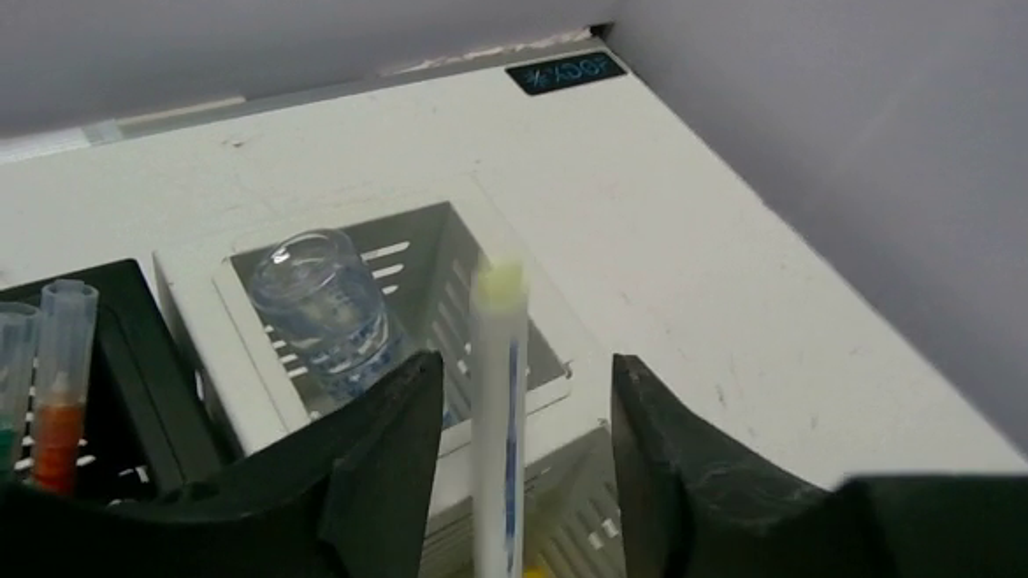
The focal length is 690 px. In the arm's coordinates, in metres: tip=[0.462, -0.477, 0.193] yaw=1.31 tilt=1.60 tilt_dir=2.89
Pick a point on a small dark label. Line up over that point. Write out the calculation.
Small dark label: pixel (568, 72)
Spot straight below the gripper: (474, 460)
Error right in the image ≈ 0.072 m
Error up in the image ≈ 0.403 m
Image right, in the arm's axes = (cos(yaw), sin(yaw)) = (cos(1.31), sin(1.31)) = (0.258, 0.966)
Image up, in the arm's axes = (-sin(yaw), cos(yaw)) = (-0.966, 0.258)
Move = error right × image right + error up × image up = 0.072 × (0.258, 0.966) + 0.403 × (-0.966, 0.258) = (-0.371, 0.174) m
Target = tip + move = (0.462, -0.477) + (-0.371, 0.174) = (0.091, -0.303) m
Length of the move = √((-0.371)² + 0.174²) = 0.410 m
Already lined up (within 0.02 m)? 0.410 ≥ 0.02, so no
